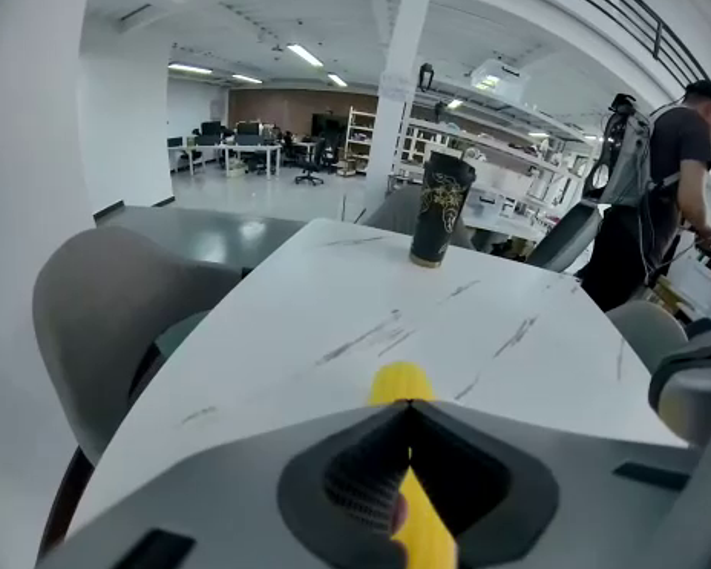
- Quick check: how far is point 328,401 from point 313,333 in millimeters? No need to be exact. Say it as you would aloud.
- eighty-four millimetres
- Quick check: how far is point 296,109 from point 325,373 in millimeters? No need to be exact. Say it as you would aloud.
- six thousand eight hundred two millimetres
- Quick check: how far is point 546,166 from point 492,178 in millimeters? No need to be exact. Say it as you would aloud.
- five hundred seventy-two millimetres
- Out of point 296,109 and point 492,178, which is closer in?
- point 492,178
